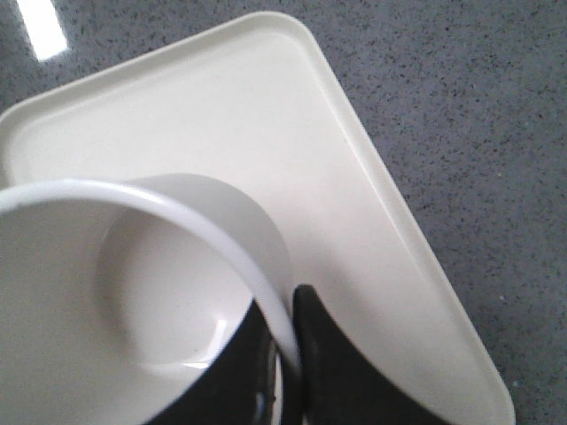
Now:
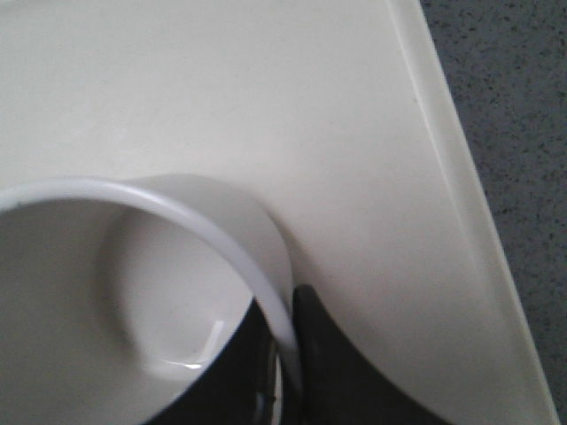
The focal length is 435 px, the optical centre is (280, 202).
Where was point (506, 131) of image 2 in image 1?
[415, 151]
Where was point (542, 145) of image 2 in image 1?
[443, 157]
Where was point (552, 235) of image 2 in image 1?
[462, 219]
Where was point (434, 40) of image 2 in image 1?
[353, 98]
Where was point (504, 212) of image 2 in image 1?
[424, 207]
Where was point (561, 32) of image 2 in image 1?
[442, 77]
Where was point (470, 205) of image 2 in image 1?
[396, 206]
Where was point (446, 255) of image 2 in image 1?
[387, 244]
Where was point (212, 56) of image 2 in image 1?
[200, 132]
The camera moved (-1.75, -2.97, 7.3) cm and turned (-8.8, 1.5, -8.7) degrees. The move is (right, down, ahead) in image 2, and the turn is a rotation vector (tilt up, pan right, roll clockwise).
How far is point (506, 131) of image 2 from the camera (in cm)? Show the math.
Same point in image 1: (415, 151)
Lens distortion: small
Without the rotation = (415, 151) rotated by (8.8, -1.5, 8.7) degrees = (417, 103)
Disparity in x = 417 - 506 = -89 px
Pixels from centre = 417 - 280 = 137 px
Depth = (focal length × move right - pixels from centre × move ahead) / disparity = (435 × (-1.75) - 137 × 7.3) / (-89) = (-761.25 - 1000.1) / (-89) = -1761.35 / (-89) = 19.8 cm
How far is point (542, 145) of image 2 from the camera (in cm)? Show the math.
Same point in image 1: (443, 157)
Lens distortion: small
Without the rotation = (443, 157) rotated by (8.8, -1.5, 8.7) degrees = (444, 114)
Disparity in x = 444 - 542 = -98 px
Pixels from centre = 444 - 280 = 164 px
Depth = (focal length × move right - pixels from centre × move ahead) / disparity = (435 × (-1.75) - 164 × 7.3) / (-98) = (-761.25 - 1197.2) / (-98) = -1958.45 / (-98) = 20.0 cm
